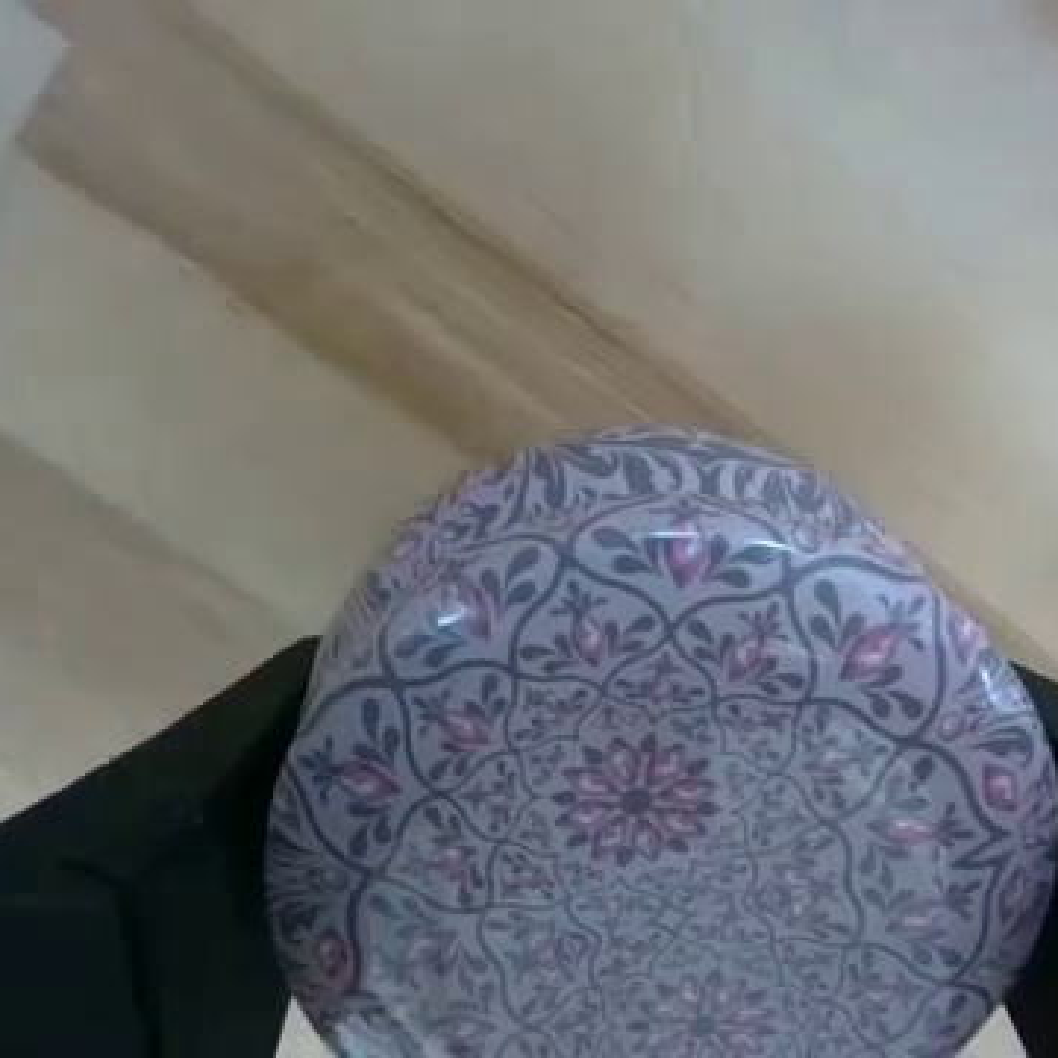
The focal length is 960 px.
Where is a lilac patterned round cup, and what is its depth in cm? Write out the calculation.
Location: (662, 836)
Opposite edges: (295, 743), (1044, 743)
Size in pixels = 1044 - 295 = 749 px
Physical size ≈ 5.6 cm
Depth = focal length * physical size / size in pixels = 960 * 5.6 / 749 = 7.2 cm
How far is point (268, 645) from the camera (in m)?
0.13
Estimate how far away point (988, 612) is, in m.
0.13
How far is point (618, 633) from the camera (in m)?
0.07
